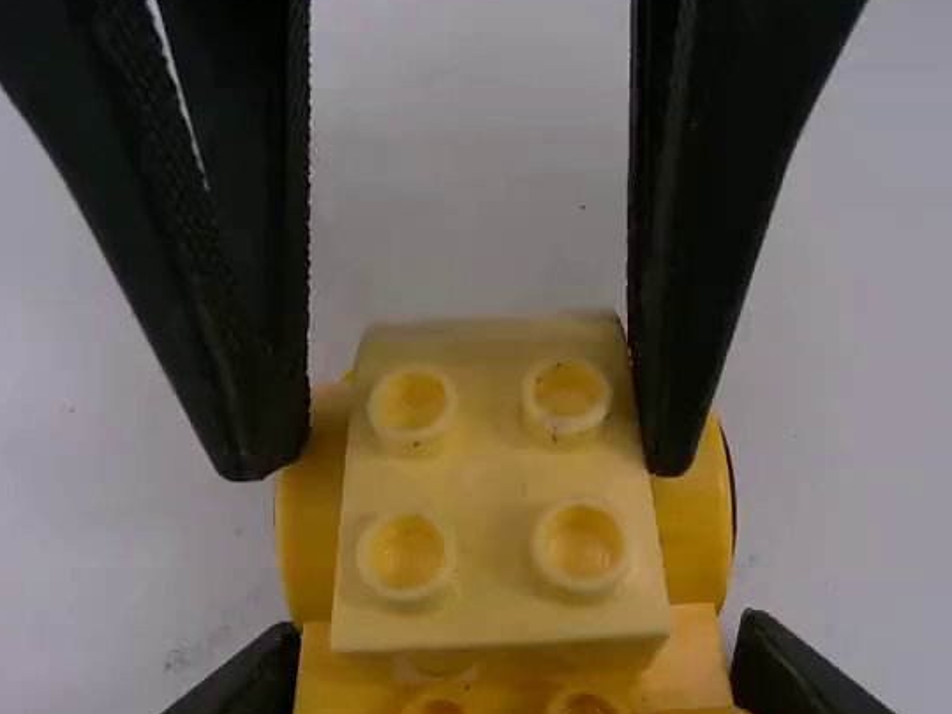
**Question:** Before grasping the yellow Lego block at (498, 522), what lateral and vertical alignment move is needed, in centimeters?
**Answer:** 0.2 centimetres to the left; 3.0 centimetres up

